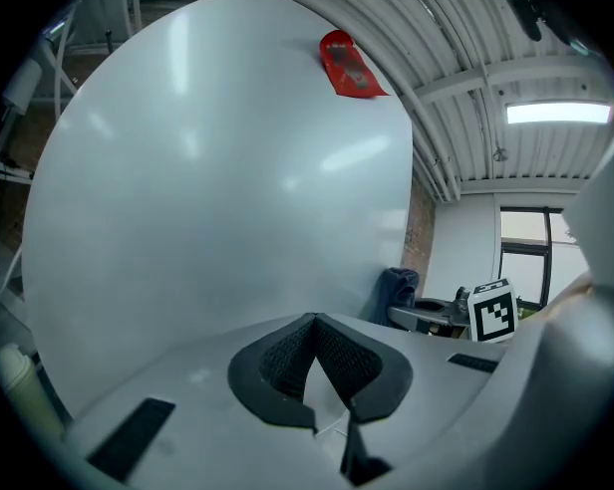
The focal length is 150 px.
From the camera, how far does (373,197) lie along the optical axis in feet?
0.658

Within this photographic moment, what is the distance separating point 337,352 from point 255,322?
7.9cm

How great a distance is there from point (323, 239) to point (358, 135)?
0.506 feet

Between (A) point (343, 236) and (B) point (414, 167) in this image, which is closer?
(A) point (343, 236)

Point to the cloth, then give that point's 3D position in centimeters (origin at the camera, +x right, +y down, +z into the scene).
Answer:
[394,291], at (13.7, 7.4, 21.2)

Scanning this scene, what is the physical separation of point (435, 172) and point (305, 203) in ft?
7.637

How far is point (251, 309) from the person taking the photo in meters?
0.122

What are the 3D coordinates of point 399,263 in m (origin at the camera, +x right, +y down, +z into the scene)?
(0.187, 0.039, 0.277)

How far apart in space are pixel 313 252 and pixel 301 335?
8.1 centimetres

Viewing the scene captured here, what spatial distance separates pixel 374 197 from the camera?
0.202 metres

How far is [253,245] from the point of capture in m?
0.119

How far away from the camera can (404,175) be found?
26.2 cm

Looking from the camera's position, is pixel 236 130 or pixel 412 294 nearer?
pixel 236 130

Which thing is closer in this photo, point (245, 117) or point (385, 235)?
point (245, 117)

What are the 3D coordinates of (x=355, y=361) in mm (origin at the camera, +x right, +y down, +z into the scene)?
(25, 62, 67)

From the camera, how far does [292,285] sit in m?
0.142

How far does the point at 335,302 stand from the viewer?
0.584ft

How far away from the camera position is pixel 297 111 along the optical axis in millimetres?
123
